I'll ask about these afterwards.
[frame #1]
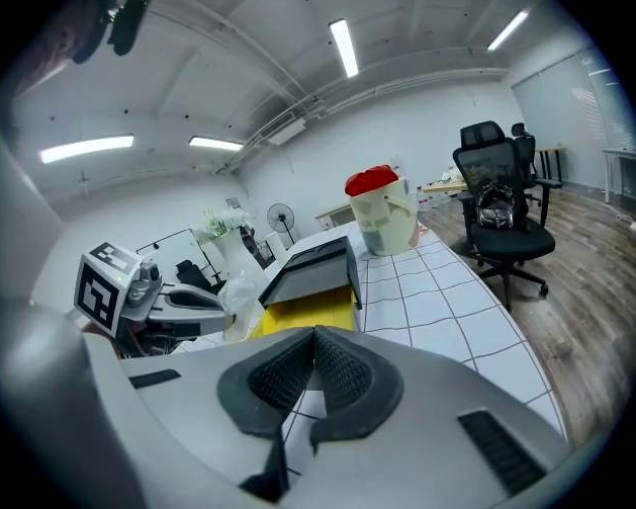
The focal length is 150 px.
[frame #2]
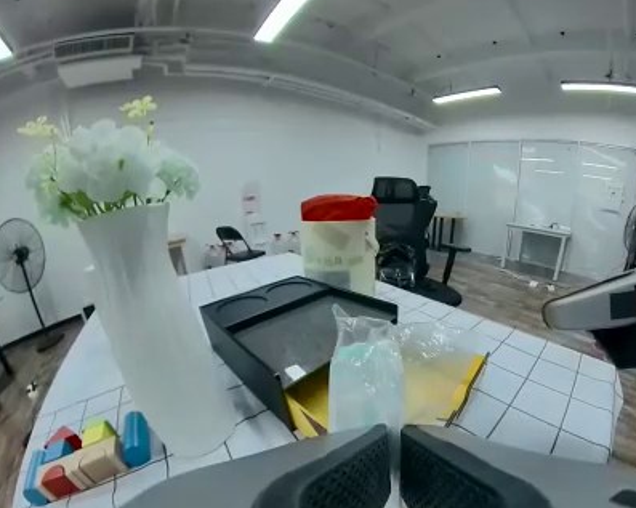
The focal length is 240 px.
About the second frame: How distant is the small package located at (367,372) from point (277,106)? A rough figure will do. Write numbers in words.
Four hundred forty-five centimetres.
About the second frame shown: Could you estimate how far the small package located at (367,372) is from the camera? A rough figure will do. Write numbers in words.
Nine centimetres.
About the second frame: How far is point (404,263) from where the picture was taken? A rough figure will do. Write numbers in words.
One hundred fifty-six centimetres.
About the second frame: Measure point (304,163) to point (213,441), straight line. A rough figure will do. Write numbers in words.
Four hundred twenty-four centimetres.
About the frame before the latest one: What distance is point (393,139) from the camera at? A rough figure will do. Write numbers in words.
Two hundred sixty-nine centimetres.
